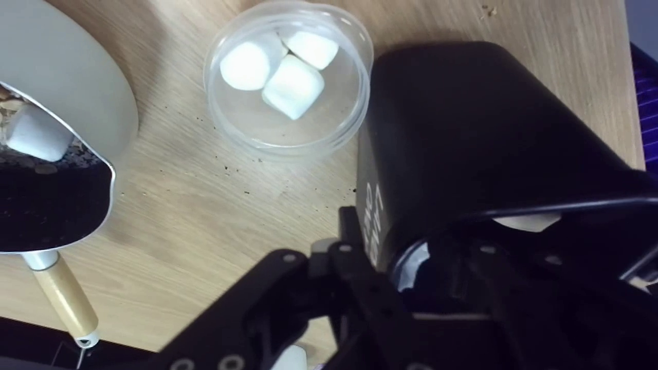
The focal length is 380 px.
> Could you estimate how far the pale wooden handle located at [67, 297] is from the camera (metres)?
It's roughly 0.326 metres from the lens.
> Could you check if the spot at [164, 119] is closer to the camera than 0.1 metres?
no
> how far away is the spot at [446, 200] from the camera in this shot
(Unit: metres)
About 0.149 metres.
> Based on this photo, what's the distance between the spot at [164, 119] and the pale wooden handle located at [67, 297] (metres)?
It comes to 0.181 metres.
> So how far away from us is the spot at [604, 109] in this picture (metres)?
The spot at [604, 109] sits about 0.329 metres away.
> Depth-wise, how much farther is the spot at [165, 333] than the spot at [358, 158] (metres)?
Estimated 0.262 metres.
